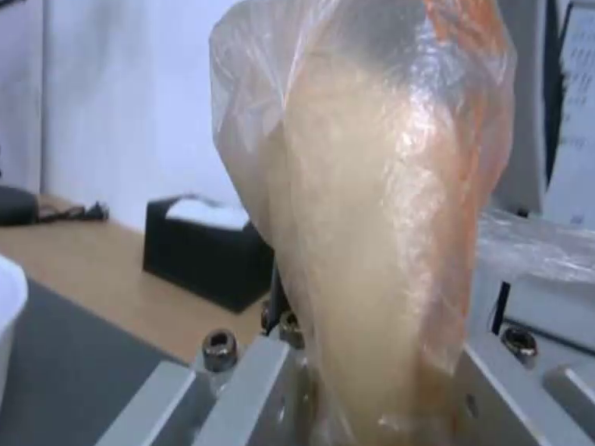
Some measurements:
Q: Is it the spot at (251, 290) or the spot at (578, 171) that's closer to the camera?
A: the spot at (251, 290)
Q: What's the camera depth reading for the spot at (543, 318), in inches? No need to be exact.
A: 104 inches
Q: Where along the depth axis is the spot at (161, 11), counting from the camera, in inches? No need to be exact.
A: 30 inches
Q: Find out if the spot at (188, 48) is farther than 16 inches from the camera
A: yes
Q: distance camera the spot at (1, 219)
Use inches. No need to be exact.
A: 28 inches
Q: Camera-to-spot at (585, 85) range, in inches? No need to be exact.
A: 88 inches
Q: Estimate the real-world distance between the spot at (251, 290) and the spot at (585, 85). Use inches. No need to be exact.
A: 100 inches
